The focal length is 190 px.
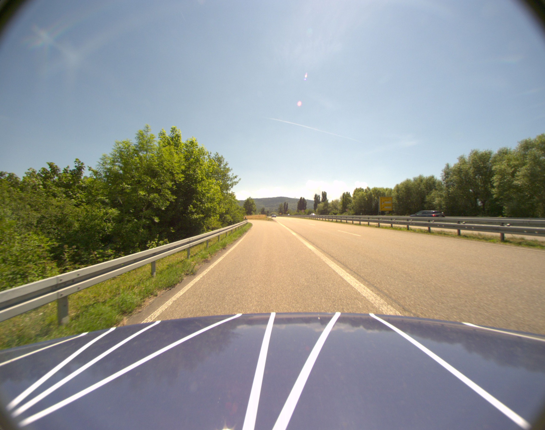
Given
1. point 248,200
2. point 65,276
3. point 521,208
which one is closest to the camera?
point 65,276

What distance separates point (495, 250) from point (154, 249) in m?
13.6

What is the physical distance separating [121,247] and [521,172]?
3361 cm

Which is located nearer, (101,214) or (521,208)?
(101,214)

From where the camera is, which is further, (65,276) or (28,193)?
(28,193)

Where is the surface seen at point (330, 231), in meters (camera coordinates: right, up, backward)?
(4.76, -1.24, -16.00)

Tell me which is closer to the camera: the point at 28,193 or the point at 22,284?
the point at 22,284

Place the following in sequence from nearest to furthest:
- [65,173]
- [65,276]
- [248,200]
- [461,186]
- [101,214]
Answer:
[65,276], [101,214], [65,173], [461,186], [248,200]

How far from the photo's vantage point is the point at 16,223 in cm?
550

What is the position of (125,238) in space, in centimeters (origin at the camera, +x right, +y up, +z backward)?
(-568, -82, -736)

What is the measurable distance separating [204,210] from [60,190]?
19.8ft

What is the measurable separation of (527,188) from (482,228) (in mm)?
18181

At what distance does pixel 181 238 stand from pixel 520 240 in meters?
16.4

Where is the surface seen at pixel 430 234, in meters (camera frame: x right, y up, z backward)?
(10.12, -1.14, -12.38)

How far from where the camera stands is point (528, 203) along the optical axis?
1901cm

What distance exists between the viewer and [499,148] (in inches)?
1040

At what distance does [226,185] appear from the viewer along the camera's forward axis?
65.4 feet

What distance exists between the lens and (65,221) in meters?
6.85

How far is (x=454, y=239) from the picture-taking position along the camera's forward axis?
34.0ft

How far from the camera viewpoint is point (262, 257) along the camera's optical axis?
7338 millimetres

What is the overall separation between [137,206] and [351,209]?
235ft

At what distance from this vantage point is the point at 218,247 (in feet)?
30.3

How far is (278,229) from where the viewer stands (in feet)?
66.1
